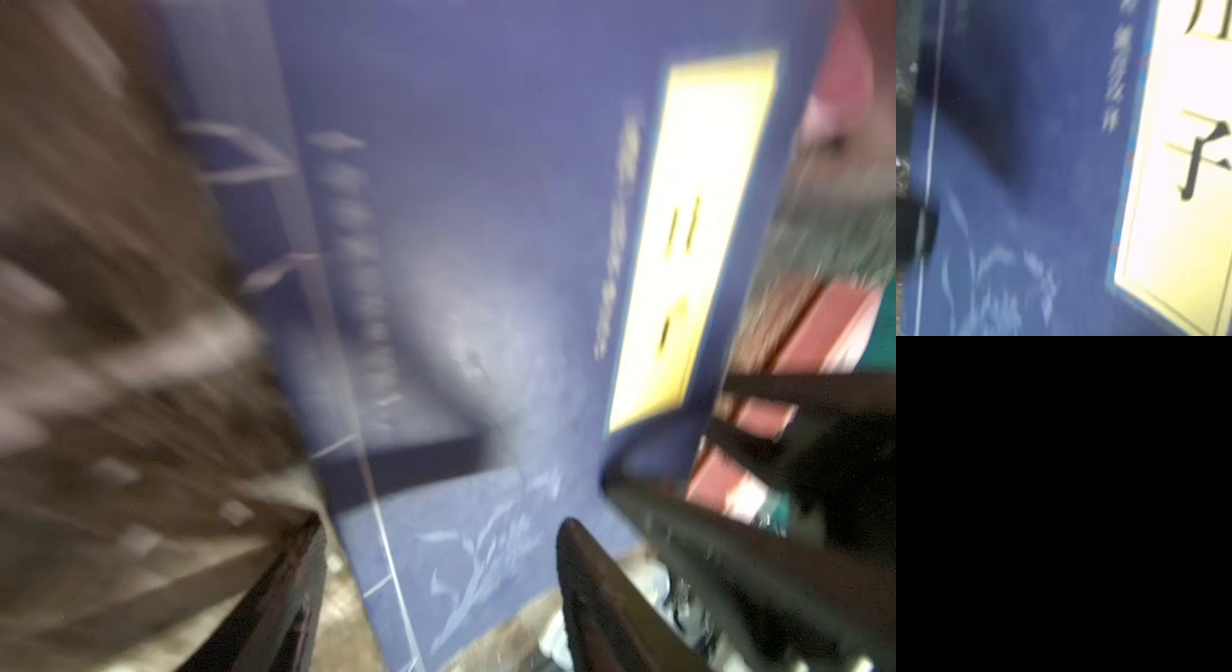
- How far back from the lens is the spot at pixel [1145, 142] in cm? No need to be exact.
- It's 8 cm away.
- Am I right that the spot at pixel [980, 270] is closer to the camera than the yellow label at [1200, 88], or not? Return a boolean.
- false
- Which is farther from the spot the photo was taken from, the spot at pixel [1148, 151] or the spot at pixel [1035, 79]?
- The spot at pixel [1035, 79] is deeper.
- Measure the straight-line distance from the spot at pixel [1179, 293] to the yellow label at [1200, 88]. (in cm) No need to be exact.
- The distance is about 4 cm.
